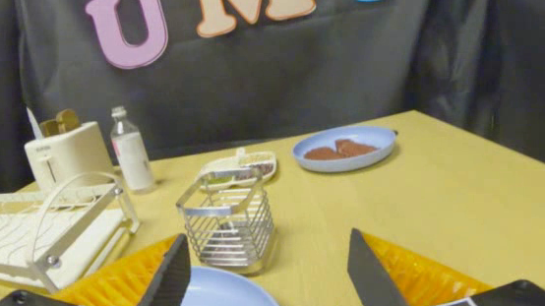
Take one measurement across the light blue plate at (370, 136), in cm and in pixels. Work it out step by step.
Real span ≈ 19.5 cm
Edges: (294, 157), (395, 140)
Span in pixels = √((395 − 294)² + (157 − 140)²) = 102 px
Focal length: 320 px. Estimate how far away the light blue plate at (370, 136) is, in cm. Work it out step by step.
Distance = focal length × real span ÷ span in pixels = 320 × 19.5 ÷ 102 = 61.2 cm
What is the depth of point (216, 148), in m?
0.98
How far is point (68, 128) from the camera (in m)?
0.63
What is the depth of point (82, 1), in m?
0.92
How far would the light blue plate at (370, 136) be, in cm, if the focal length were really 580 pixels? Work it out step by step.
Distance = focal length × real span ÷ span in pixels = 580 × 19.5 ÷ 102 = 110.9 cm
